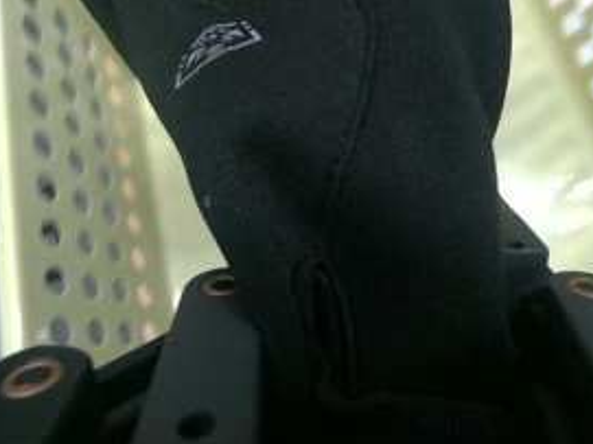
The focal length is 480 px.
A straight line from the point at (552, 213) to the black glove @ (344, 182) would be six inches long.
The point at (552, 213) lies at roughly seven inches from the camera.
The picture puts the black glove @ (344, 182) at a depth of three inches.
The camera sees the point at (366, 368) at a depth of three inches.
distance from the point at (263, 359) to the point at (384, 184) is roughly one inch
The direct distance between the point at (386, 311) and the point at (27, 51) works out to six inches.
